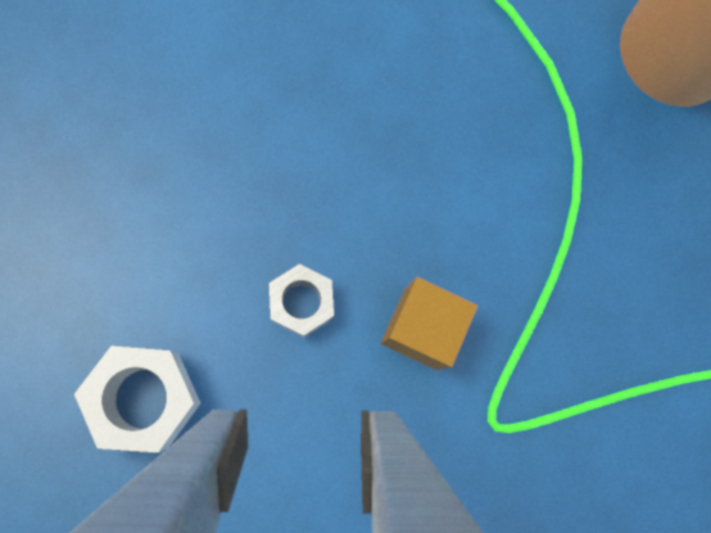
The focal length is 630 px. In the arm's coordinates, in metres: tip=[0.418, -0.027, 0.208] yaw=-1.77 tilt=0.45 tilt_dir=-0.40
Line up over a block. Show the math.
Block: at (429, 324)
Going straight down, the gripper lands at: (297, 415)
Offset right in the image: about 0.051 m
Offset up in the image: about 0.036 m
Image right, in the arm's axes = (cos(yaw), sin(yaw)) = (cos(-1.77), sin(-1.77)) = (-0.198, -0.980)
Image up, in the arm's axes = (-sin(yaw), cos(yaw)) = (0.980, -0.198)
Move = offset right * image right + offset up * image up = 0.051 * (-0.198, -0.980) + 0.036 * (0.980, -0.198) = (0.025, -0.057) m
Goal = tip + move = (0.418, -0.027) + (0.025, -0.057) = (0.443, -0.084) m
Distance to move = sqrt(0.025^2 + (-0.057)^2) = 0.062 m
Lined up already (within 0.02 m)? 0.062 >= 0.02, so no
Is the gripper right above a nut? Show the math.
Nut: at (302, 280)
Going straight down, the gripper lands at: (297, 415)
Offset right in the image: about 0.000 m
Offset up in the image: about 0.055 m
Image right, in the arm's axes = (cos(yaw), sin(yaw)) = (cos(-1.77), sin(-1.77)) = (-0.198, -0.980)
Image up, in the arm's axes = (-sin(yaw), cos(yaw)) = (0.980, -0.198)
Move = offset right * image right + offset up * image up = 0.000 * (-0.198, -0.980) + 0.055 * (0.980, -0.198) = (0.054, -0.011) m
Goal = tip + move = (0.418, -0.027) + (0.054, -0.011) = (0.472, -0.038) m
Distance to move = sqrt(0.054^2 + (-0.011)^2) = 0.055 m
Lined up (within 0.02 m)? 0.055 >= 0.02, so no
